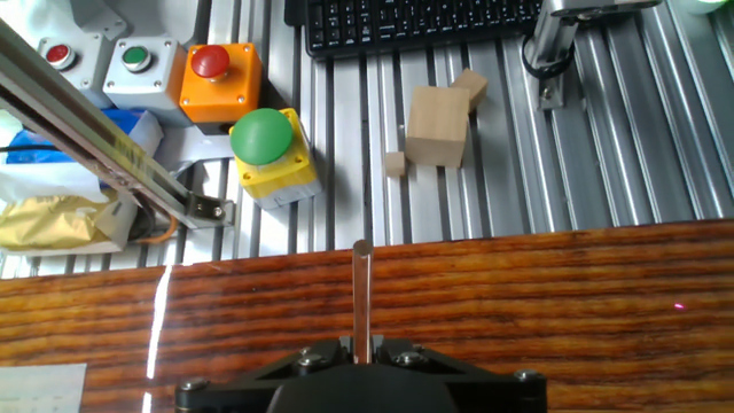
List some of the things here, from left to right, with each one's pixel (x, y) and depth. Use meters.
1. white paper sheet: [57, 388], 0.496 m
2. blue package: [126, 121], 0.542 m
3. metal bracket: [208, 211], 0.531 m
4. wooden block: [395, 163], 0.529 m
5. wooden block: [438, 116], 0.501 m
6. wooden block: [470, 80], 0.549 m

